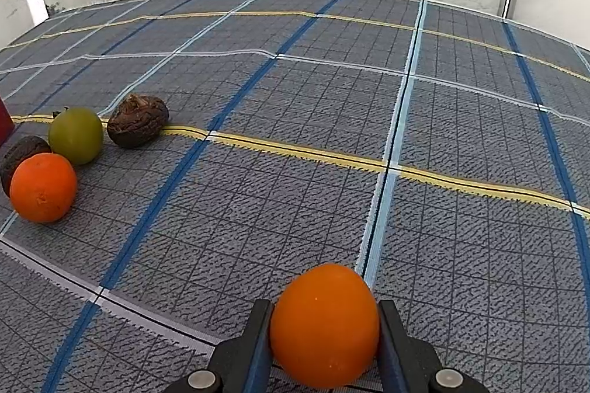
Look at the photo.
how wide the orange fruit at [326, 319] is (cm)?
3.2 cm.

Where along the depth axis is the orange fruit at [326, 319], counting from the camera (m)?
0.097 m.

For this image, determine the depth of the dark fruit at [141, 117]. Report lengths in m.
0.182 m.

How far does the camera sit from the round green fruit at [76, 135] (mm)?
167 mm.

